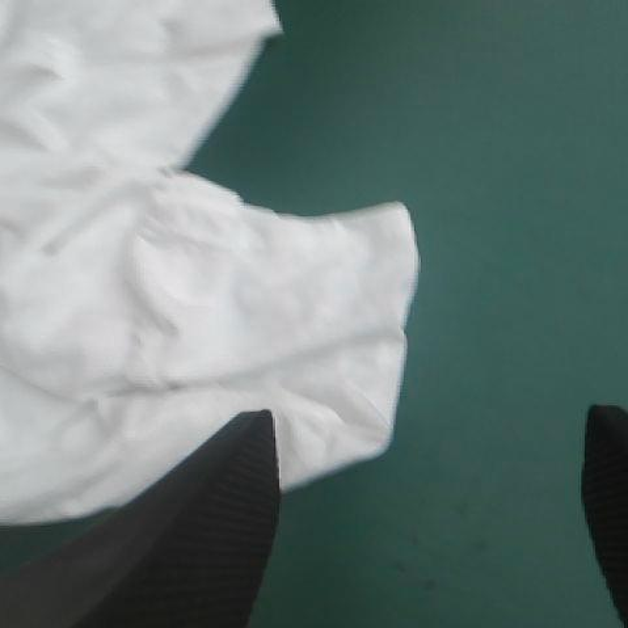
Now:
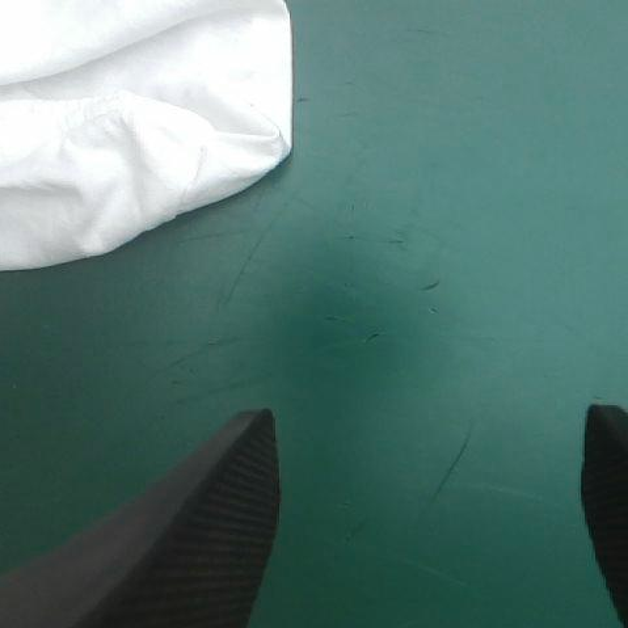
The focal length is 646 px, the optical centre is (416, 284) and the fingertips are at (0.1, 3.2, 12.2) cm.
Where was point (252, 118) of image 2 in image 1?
[370, 415]
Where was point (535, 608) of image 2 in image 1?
out of view
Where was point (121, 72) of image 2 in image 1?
[284, 375]
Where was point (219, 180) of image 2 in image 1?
[341, 461]
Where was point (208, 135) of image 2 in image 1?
[338, 426]
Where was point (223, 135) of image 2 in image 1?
[348, 427]
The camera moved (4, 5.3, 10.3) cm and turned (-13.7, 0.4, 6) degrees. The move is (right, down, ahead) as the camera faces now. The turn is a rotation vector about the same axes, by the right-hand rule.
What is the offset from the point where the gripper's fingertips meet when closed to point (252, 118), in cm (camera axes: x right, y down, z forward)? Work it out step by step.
Match in image 1: (370, 415)
Lens distortion: small
With the camera's turn undone = (370, 415) rotated by (13.7, -0.4, -6) degrees = (372, 263)
Shift in y = 263 − 118 = 145 px
Pixels from centre = 263 − 284 = -21 px
Depth = (focal length × move down − pixels from centre × move ahead) / shift = (646 × 5.3 − (-21) × 10.3) / 145 = (3423.8 − (-216.3)) / 145 = 3640.1 / 145 = 25.1 cm
Right of the camera = (x − centre x) × depth / focal length = (252 − 416) × 25.1 / 646 = -6.4 cm
Down from the camera = (y − centre y) × depth / focal length = (118 − 284) × 25.1 / 646 = -6.4 cm
Offset = (right, down, depth) − fingertips = (-6.4, -6.4, 25.1) − (0.1, 3.2, 12.2) = (-6.5, -9.6, 12.9) cm
If I closed now, would that point be between the fingertips? no
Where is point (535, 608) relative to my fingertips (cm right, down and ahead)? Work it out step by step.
Match in image 1: out of view, so can't triangulate
Depth ≈ 28.3 cm
Right of the camera = (x − centre x) × depth / focal length = (535 − 416) × 28.3 / 646 = 5.2 cm
Down from the camera = (y − centre y) × depth / focal length = (608 − 284) × 28.3 / 646 = 14.2 cm
Offset = (right, down, depth) − fingertips = (5.2, 14.2, 28.3) − (0.1, 3.2, 12.2) = (5.1, 11.0, 16.1) cm
If I closed now, would that point be between the fingertips? no
